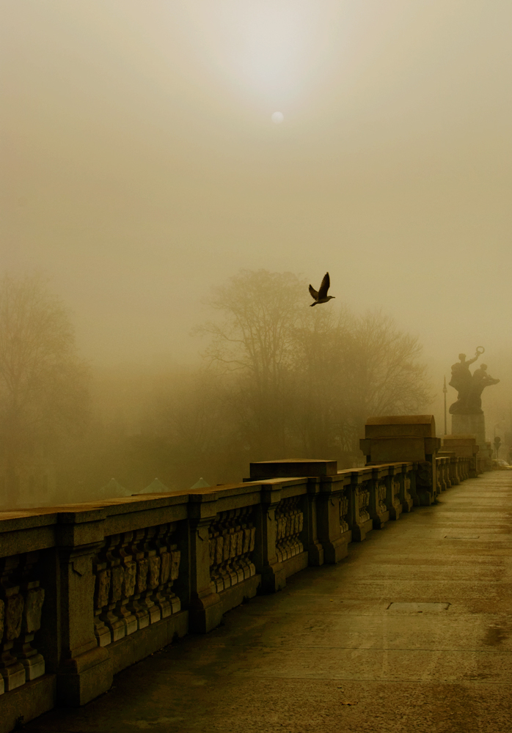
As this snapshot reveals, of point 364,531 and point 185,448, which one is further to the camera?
point 185,448

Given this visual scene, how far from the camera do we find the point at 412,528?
555 inches

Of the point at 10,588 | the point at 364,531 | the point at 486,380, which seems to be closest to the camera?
the point at 10,588

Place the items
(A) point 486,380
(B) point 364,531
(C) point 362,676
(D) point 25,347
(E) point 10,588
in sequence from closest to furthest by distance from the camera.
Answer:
(E) point 10,588
(C) point 362,676
(B) point 364,531
(D) point 25,347
(A) point 486,380

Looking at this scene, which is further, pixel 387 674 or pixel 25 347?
pixel 25 347

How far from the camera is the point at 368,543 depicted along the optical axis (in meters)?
11.7

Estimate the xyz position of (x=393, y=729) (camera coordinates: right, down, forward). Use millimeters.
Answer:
(651, 1720, 3803)

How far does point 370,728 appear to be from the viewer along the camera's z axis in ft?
12.5

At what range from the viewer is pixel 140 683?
15.0ft

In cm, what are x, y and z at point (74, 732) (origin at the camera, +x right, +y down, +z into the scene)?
(-85, 172, 377)

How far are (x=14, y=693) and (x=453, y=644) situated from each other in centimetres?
307

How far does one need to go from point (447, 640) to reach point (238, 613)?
176 cm

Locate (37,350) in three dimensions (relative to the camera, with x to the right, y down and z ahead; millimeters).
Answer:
(-14677, -1057, 53875)

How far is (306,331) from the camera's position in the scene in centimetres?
5875

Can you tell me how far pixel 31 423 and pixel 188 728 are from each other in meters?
52.0

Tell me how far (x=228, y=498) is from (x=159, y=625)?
4.66ft

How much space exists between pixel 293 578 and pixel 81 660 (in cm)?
449

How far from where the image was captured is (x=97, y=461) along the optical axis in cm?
5712

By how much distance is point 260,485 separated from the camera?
24.1ft

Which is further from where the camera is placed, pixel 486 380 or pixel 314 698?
pixel 486 380

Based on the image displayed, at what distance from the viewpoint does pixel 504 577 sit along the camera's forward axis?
845 cm

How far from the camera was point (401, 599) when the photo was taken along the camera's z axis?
7.25 meters

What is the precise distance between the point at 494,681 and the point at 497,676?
0.40ft
